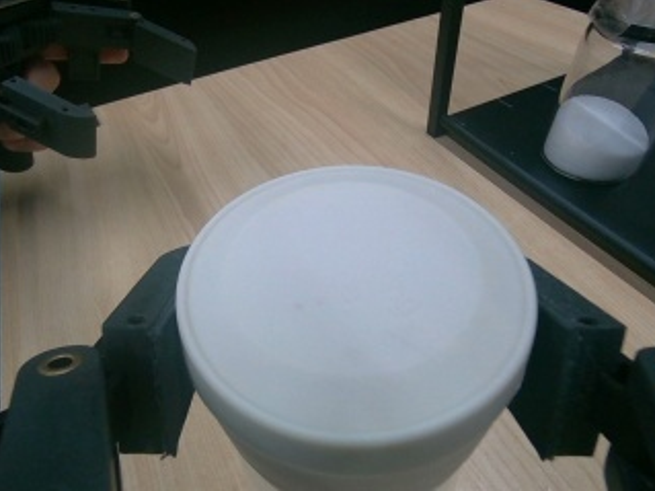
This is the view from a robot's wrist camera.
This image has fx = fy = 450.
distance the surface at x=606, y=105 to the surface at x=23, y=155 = 384 millimetres.
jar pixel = x=358, y=327
